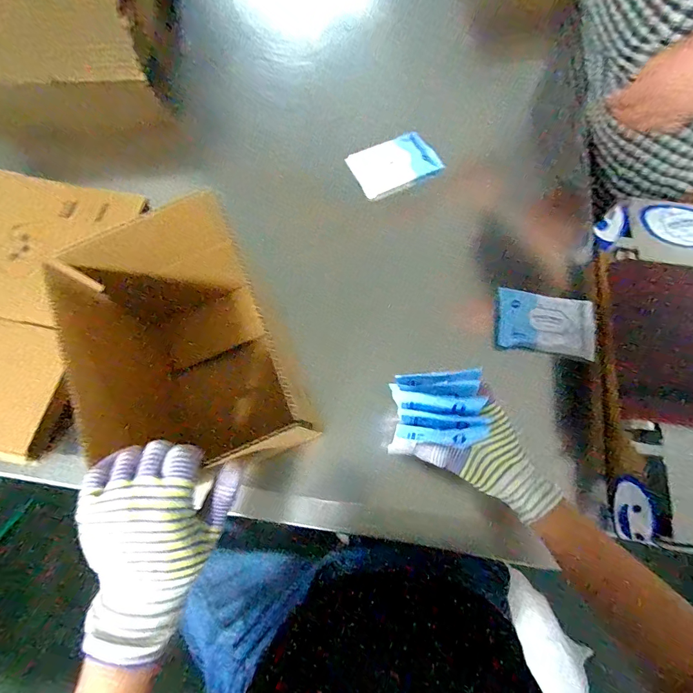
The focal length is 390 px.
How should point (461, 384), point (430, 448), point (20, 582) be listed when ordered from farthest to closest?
point (20, 582) → point (430, 448) → point (461, 384)

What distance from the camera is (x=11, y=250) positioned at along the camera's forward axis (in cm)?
54.8

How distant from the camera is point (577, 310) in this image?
564 millimetres

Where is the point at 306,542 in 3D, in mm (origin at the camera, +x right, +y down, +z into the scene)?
(-57, 276, 549)

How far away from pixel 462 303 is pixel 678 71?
0.607m

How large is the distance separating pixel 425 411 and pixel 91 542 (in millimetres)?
288

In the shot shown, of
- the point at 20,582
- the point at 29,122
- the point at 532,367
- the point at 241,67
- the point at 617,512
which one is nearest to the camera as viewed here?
the point at 617,512

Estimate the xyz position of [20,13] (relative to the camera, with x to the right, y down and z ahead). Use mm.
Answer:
(-553, -566, 661)

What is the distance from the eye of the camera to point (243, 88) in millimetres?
1019

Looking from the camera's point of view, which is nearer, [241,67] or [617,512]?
[617,512]

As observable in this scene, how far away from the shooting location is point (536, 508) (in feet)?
1.254

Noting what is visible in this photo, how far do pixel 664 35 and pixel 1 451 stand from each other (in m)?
1.038

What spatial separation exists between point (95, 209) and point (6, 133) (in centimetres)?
47.5

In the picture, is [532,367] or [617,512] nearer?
[617,512]

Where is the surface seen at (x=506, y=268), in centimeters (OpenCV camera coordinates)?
(37.8, -18.3, 91.6)

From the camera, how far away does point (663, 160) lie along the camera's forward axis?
62.1cm

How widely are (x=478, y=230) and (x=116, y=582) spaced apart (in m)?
1.024

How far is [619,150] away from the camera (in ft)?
2.167

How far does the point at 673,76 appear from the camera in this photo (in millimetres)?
507

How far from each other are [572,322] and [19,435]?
0.774m

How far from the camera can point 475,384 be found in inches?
14.91

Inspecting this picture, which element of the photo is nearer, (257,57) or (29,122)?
(29,122)

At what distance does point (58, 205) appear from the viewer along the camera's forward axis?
56.8 centimetres
